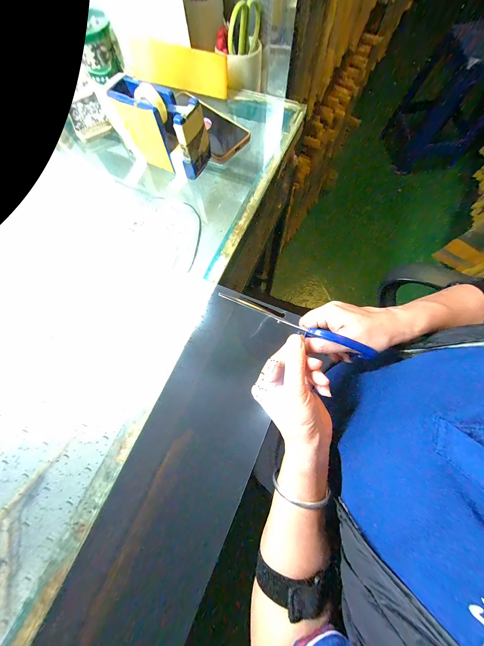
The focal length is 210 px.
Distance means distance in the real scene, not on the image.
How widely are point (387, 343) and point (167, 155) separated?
1.272ft

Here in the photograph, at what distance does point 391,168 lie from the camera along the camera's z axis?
1105 millimetres

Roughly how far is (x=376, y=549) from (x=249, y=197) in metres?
0.405

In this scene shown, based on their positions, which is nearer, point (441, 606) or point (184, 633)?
point (441, 606)

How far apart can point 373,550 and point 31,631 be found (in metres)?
0.312

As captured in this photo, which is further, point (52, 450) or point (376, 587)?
point (52, 450)

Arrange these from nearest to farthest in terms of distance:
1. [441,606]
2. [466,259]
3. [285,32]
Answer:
[441,606]
[285,32]
[466,259]

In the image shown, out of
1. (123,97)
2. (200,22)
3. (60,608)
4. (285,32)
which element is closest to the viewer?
(60,608)

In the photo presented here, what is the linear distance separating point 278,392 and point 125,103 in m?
0.406

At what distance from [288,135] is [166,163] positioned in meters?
0.211

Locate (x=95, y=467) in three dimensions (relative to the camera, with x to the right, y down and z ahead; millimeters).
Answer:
(-156, 155, 226)

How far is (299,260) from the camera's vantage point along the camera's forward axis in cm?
109.5

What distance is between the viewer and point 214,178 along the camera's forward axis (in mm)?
555

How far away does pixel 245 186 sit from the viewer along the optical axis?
0.542 meters

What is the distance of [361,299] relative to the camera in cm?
113.0

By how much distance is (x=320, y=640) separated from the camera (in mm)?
171

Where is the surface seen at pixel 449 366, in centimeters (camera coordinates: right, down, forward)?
(19.3, 4.1, 19.7)

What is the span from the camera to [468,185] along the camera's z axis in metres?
1.032

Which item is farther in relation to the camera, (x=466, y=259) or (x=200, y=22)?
(x=466, y=259)

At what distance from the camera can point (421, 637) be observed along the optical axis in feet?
0.374

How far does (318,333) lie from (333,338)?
16mm

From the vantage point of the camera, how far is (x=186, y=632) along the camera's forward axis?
218 millimetres

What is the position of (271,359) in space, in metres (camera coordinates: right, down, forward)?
(0.033, 0.040, 0.234)
